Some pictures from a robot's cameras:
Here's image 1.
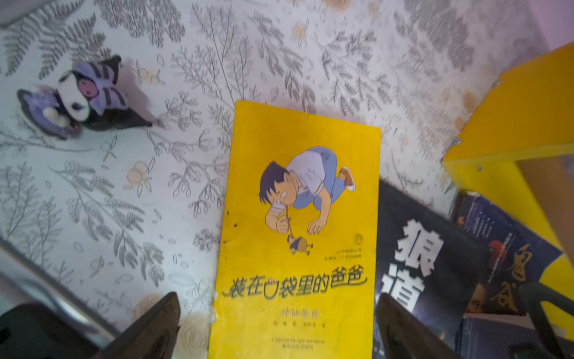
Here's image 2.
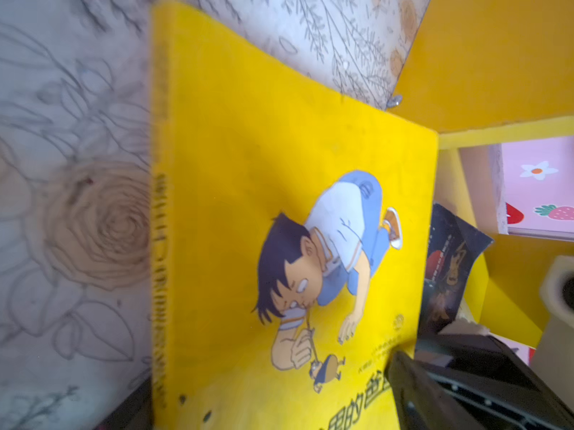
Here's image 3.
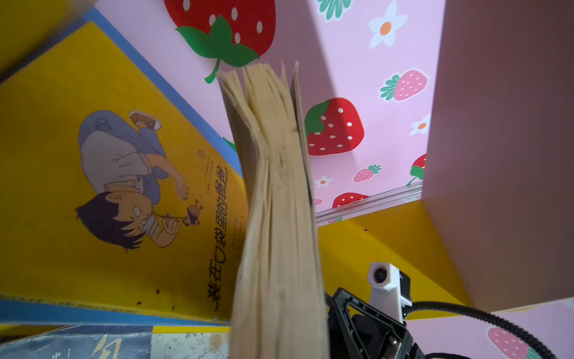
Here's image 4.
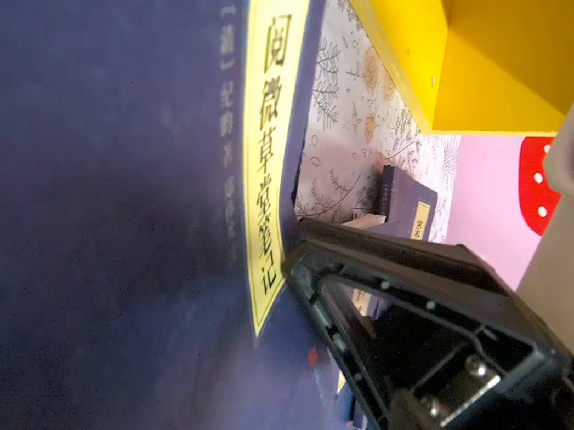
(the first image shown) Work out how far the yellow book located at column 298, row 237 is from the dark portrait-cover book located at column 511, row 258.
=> I get 0.307 m.
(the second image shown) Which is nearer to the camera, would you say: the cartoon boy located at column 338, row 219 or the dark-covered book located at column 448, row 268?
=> That would be the cartoon boy.
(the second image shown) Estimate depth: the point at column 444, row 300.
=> The point at column 444, row 300 sits about 0.253 m away.
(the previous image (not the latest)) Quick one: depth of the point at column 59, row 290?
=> That's 0.089 m.
